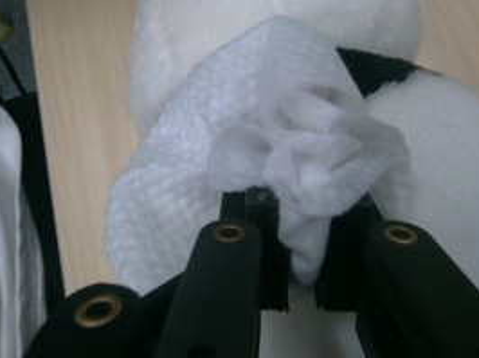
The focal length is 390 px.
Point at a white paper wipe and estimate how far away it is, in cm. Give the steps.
Pixel: (267, 123)
Opposite edges: (120, 275), (360, 94)
Size in the image = √((360 − 120)² + (275 − 94)²) = 301 px
Real size ≈ 7.4 cm
Depth = focal length × real size / size in the image = 390 × 7.4 / 301 = 9.6 cm
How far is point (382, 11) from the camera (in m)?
0.142
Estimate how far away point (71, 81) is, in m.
0.263
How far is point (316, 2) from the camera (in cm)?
13.7
